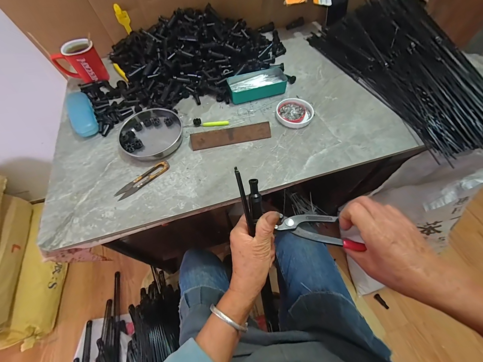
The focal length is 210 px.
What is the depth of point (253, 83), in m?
0.546
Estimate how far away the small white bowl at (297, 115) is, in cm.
51.3
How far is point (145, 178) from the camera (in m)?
0.420
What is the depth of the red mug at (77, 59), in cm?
56.5
